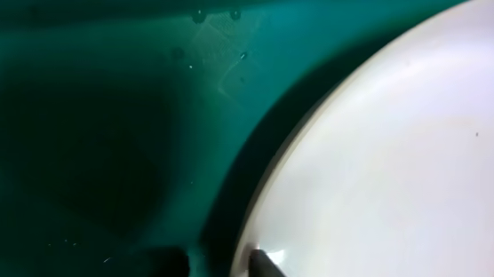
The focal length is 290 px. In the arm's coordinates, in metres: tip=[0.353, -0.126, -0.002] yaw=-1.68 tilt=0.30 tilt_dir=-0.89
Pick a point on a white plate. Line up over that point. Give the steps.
White plate: pixel (373, 223)
Where the gripper would land: (212, 255)
Offset right in the picture ~ 0.065 m
Offset up in the picture ~ 0.004 m
Picture right, in the arm's axes = (cos(yaw), sin(yaw)) = (cos(-1.68), sin(-1.68)) = (-0.109, -0.994)
Picture up, in the arm's axes = (-sin(yaw), cos(yaw)) = (0.994, -0.109)
Move = offset right * picture right + offset up * picture up = 0.065 * (-0.109, -0.994) + 0.004 * (0.994, -0.109) = (-0.003, -0.065) m
Goal = tip + move = (0.353, -0.126) + (-0.003, -0.065) = (0.350, -0.191) m
Length of the move = sqrt((-0.003)**2 + (-0.065)**2) = 0.065 m
Lined up to begin with (within 0.02 m)? 0.065 >= 0.02, so no
